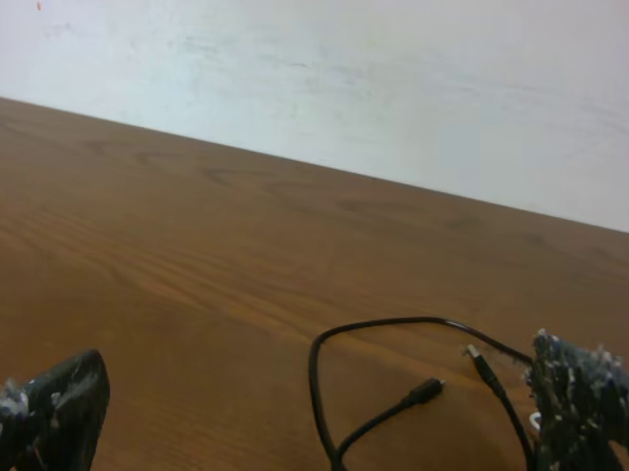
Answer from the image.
**How far apart, point to point, are pixel <452, 38> and pixel <578, 331>? Use millimetres.**
356

**quick q: pixel <0, 440> under 100 millimeters from the cam?**
yes

**For this image, determine the depth of pixel <499, 346>. Use millimetres.**
351

**Need to know the nearer one: pixel <452, 38> or pixel <340, 185>.**
pixel <452, 38>

**Tell me how far into the scene pixel <96, 309> sits, measured from the camera. Use millimetres.**
340

**From where this photo was taken, how far away is pixel <578, 331>? Use millimetres.**
381

**What's the z-distance of pixel <342, 47> from the camera? Use millimetres.**
554

**Can you estimate how far pixel <0, 440> is from pixel <96, 309>? Use millimetres.**
306

